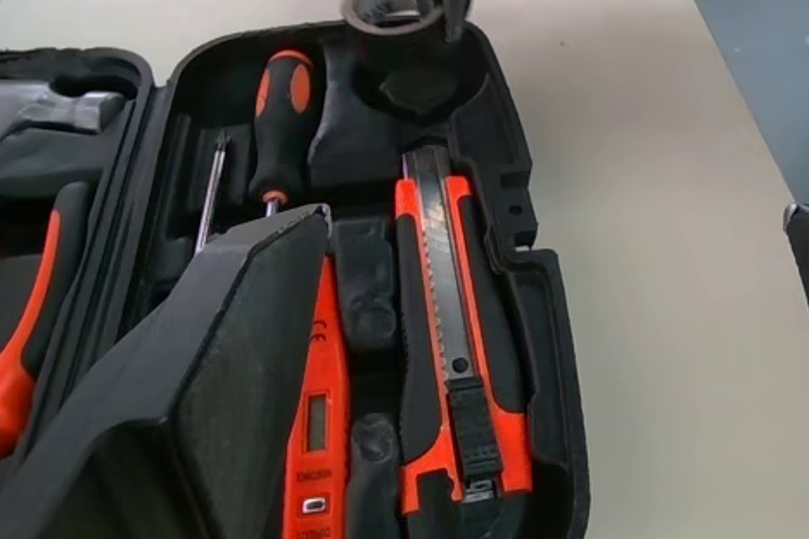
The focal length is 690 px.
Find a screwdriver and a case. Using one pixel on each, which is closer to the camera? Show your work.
Screwdriver: pixel (287, 109), depth ≈ 27.9 cm
Case: pixel (137, 489), depth ≈ 5.9 cm
Depths: 5.9 < 27.9
Closer: case
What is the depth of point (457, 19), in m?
0.277
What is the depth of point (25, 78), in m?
0.297
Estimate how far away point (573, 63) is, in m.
0.336
